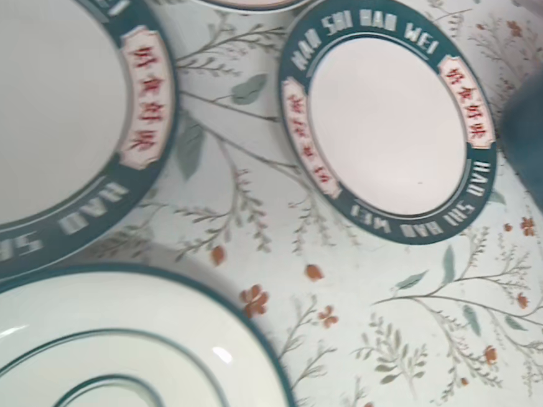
- So how far is the surface at [152, 61] from the surface at [105, 190]?
1) 2.9 inches 2) 5.0 inches 3) 1.6 inches
- 1) 2.9 inches
- So how far is the surface at [114, 124] from the surface at [426, 279]?
1) 8.2 inches 2) 15.3 inches
- 1) 8.2 inches
- So how far is the surface at [50, 305] from the surface at [218, 373]?
1) 5.6 inches 2) 9.7 inches 3) 3.2 inches 4) 16.9 inches
- 3) 3.2 inches
- Can you tell how far the surface at [152, 61] is from the camera?
1) 46.3 inches 2) 99.9 inches 3) 9.9 inches 4) 21.4 inches
- 3) 9.9 inches
- Work out which of the surface at [218, 373] and the surface at [426, 279] is closer to the camera.
1) the surface at [218, 373] 2) the surface at [426, 279]
- 1) the surface at [218, 373]
- Is the gap between the camera and the surface at [50, 305] smaller than 5 inches?
1) Yes 2) No
- 2) No
- The surface at [16, 166] — depth?
1) 9.2 inches 2) 2.9 inches 3) 5.2 inches
- 1) 9.2 inches
